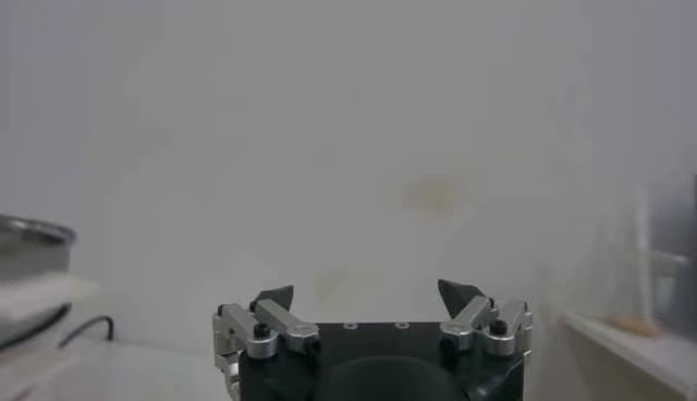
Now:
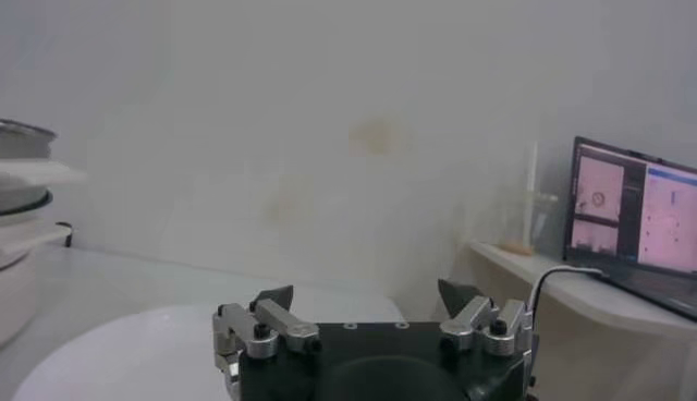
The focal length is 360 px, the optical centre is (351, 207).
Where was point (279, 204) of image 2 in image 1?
[329, 282]
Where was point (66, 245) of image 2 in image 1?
[108, 338]
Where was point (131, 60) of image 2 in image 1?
[170, 140]
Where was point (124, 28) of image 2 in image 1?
[164, 109]
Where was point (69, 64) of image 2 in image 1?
[113, 150]
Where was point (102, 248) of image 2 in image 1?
[142, 341]
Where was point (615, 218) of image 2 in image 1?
out of view
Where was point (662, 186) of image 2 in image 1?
out of view
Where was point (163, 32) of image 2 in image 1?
[201, 108]
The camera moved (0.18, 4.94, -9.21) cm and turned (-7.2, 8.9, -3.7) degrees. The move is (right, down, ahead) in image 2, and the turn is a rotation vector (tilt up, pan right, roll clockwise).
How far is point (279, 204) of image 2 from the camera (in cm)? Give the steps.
Match in image 1: (329, 282)
Lens distortion: small
Without the rotation = (329, 282) rotated by (7.2, -8.9, 3.7) degrees = (269, 233)
Shift in y = 233 - 204 = 29 px
Pixels from centre = 233 - 207 = 26 px
Depth = (focal length * move down - pixels from centre * move ahead) / shift = (360 * 4.94 - 26 * (-9.21)) / 29 = (1778.4 - (-239.46)) / 29 = 2017.86 / 29 = 69.6 cm
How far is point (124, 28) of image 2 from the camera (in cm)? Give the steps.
Match in image 1: (164, 109)
Lens distortion: small
Without the rotation = (164, 109) rotated by (7.2, -8.9, 3.7) degrees = (84, 29)
Shift in x = 84 - 124 = -40 px
Pixels from centre = 84 - 351 = -267 px
Depth = (focal length * move right - pixels from centre * move ahead) / shift = (360 * 0.18 - (-267) * (-9.21)) / (-40) = (64.8 - 2459.07) / (-40) = -2394.27 / (-40) = 59.9 cm
